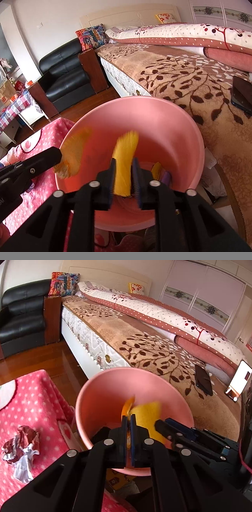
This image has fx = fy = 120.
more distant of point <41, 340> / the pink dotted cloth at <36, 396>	point <41, 340>
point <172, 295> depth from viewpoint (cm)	205.7
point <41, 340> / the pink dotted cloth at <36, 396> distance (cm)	121.1
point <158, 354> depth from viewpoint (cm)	40.0
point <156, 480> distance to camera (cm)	4.5
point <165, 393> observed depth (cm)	28.3
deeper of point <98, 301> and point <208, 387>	point <98, 301>
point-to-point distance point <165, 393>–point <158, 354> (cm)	17.6
